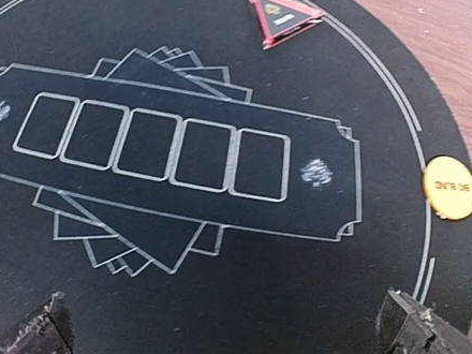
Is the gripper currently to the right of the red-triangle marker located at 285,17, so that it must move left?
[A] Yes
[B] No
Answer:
[B] No
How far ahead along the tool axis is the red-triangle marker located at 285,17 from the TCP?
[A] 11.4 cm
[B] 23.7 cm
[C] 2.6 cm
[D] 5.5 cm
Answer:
[B] 23.7 cm
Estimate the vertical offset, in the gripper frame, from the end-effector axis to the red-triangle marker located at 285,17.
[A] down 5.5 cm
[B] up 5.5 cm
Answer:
[B] up 5.5 cm
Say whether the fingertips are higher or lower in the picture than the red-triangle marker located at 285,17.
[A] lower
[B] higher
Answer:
[A] lower
